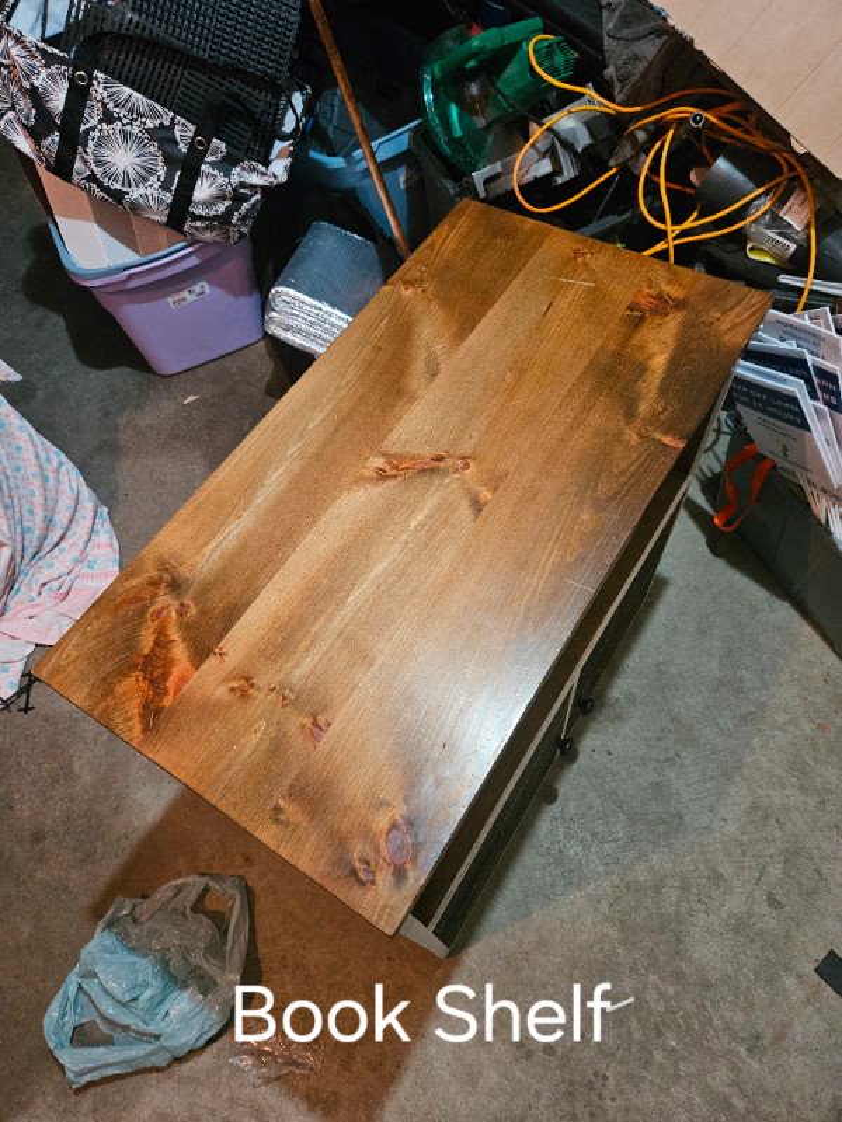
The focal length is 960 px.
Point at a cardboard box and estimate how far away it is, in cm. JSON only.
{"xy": [101, 227], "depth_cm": 178.0}
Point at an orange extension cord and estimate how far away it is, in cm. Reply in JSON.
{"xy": [674, 122], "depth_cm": 142.3}
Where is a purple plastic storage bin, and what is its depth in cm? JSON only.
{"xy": [184, 303], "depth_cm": 182.1}
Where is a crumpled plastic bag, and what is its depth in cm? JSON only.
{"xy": [150, 979], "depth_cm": 136.4}
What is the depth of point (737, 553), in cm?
169.6
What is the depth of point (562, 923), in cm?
144.7
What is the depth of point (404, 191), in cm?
174.7
